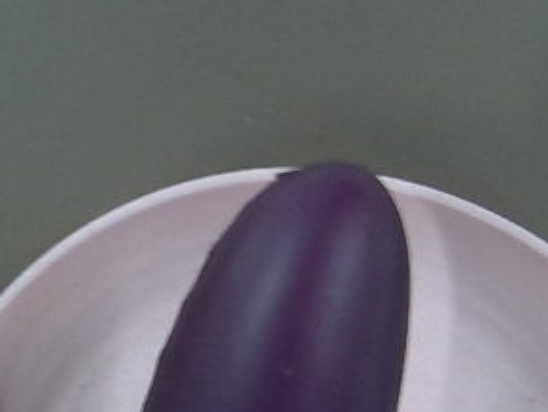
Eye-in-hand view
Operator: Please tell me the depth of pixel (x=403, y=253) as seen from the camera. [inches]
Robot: 8 inches
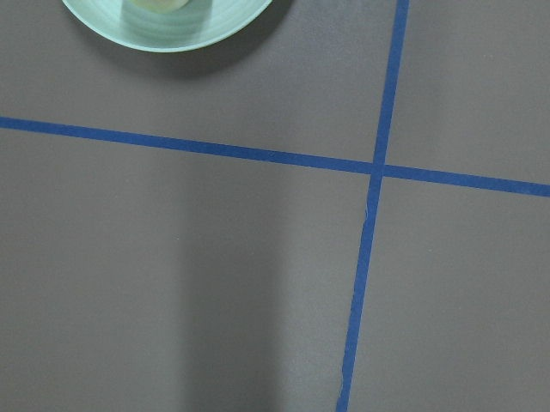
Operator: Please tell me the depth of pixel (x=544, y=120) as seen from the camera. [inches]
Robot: 13 inches
